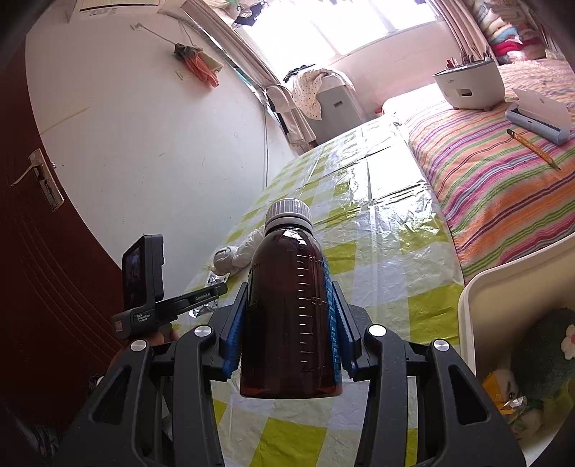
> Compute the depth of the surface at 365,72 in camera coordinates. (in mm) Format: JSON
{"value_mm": 1874}
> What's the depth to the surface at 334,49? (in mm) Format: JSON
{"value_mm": 1803}
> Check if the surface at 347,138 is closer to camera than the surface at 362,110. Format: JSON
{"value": true}
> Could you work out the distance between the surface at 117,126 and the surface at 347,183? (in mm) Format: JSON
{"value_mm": 879}
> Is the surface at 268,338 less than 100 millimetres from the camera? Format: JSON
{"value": true}
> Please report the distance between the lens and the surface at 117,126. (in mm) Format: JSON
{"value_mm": 599}
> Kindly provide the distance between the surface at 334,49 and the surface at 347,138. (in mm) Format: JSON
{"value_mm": 2000}
